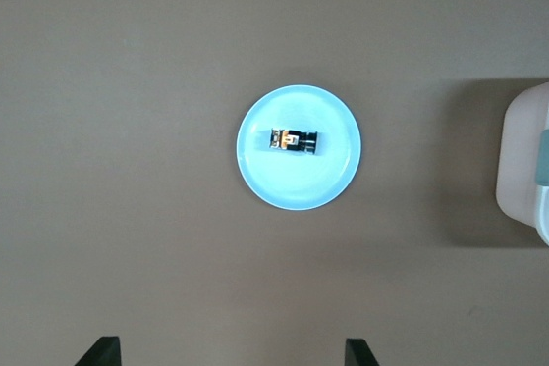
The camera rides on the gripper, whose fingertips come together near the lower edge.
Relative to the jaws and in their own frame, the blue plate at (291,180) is 2 inches right, 3 inches up and 17 inches forward.
